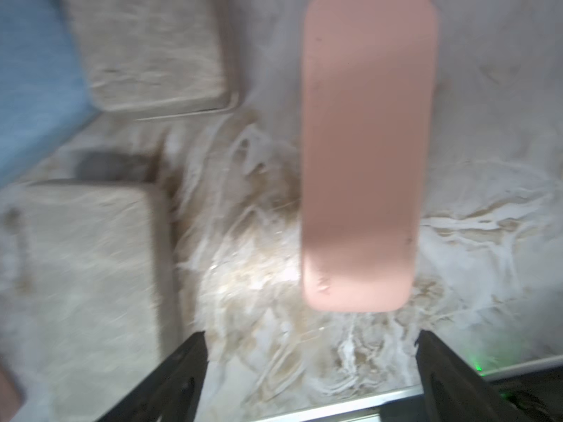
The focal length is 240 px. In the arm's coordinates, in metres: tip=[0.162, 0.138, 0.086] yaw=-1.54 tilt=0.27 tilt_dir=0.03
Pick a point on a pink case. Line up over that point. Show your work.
Pink case: at (371, 41)
Where the gripper would land: (315, 285)
Error right in the picture: about 0.027 m
Error up in the picture: about 0.122 m
Picture right, in the arm's axes = (cos(yaw), sin(yaw)) = (cos(-1.54), sin(-1.54)) = (0.031, -1.000)
Picture up, in the arm's axes = (-sin(yaw), cos(yaw)) = (1.000, 0.031)
Move = error right * picture right + error up * picture up = 0.027 * (0.031, -1.000) + 0.122 * (1.000, 0.031) = (0.123, -0.023) m
New position = tip + move = (0.162, 0.138) + (0.123, -0.023) = (0.285, 0.115) m
Length of the move = sqrt(0.123^2 + (-0.023)^2) = 0.125 m
Lined up before moving (within 0.02 m)? 0.125 >= 0.02, so no
